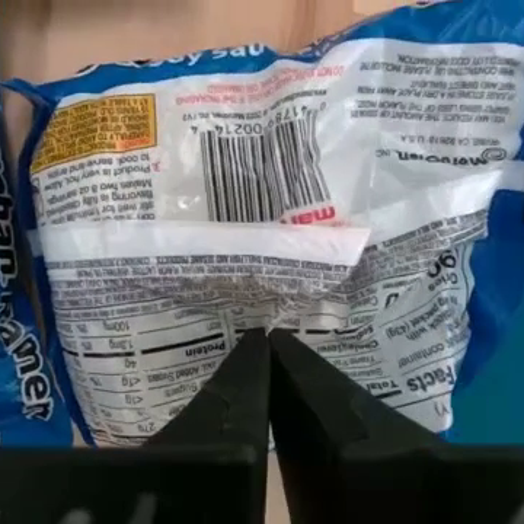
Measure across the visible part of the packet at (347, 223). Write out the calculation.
Actual size ≈ 10.9 cm
Endpoints: (40, 247), (522, 210)
Size in pixels = sqrt((522 - 40)^2 + (247 - 210)^2) = 483 px
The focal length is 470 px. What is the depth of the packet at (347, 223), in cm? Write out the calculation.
Depth = focal length * actual size / size in pixels = 470 * 10.9 / 483 = 10.6 cm
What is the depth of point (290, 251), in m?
0.097
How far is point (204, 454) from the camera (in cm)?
3.5
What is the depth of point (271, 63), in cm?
10.7
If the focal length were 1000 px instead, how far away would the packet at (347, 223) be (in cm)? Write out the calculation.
Depth = focal length * actual size / size in pixels = 1000 * 10.9 / 483 = 22.6 cm
